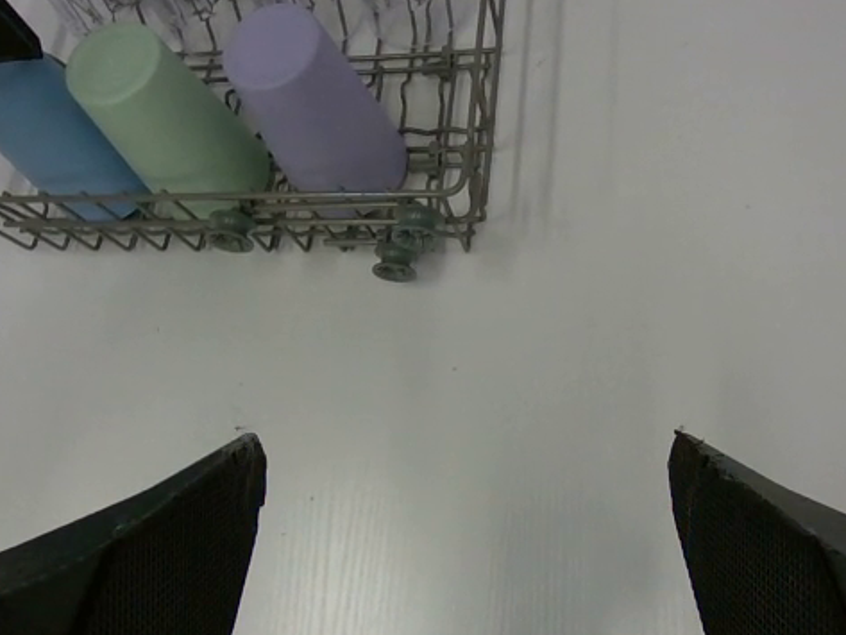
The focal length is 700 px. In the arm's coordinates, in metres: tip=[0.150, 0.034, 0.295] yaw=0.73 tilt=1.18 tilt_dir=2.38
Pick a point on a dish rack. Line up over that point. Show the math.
Dish rack: at (435, 86)
Spot straight below the gripper: (557, 527)
Gap right in the picture ≈ -0.078 m
Gap up in the picture ≈ 0.325 m
Picture right, in the arm's axes = (cos(yaw), sin(yaw)) = (cos(0.73), sin(0.73)) = (0.745, 0.667)
Picture up, in the arm's axes = (-sin(yaw), cos(yaw)) = (-0.667, 0.745)
Move = gap right * picture right + gap up * picture up = -0.078 * (0.745, 0.667) + 0.325 * (-0.667, 0.745) = (-0.275, 0.190) m
Goal = tip + move = (0.150, 0.034) + (-0.275, 0.190) = (-0.125, 0.224) m
Length of the move = sqrt((-0.275)^2 + 0.190^2) = 0.334 m
Lined up to begin with (within 0.02 m)? 0.334 >= 0.02, so no
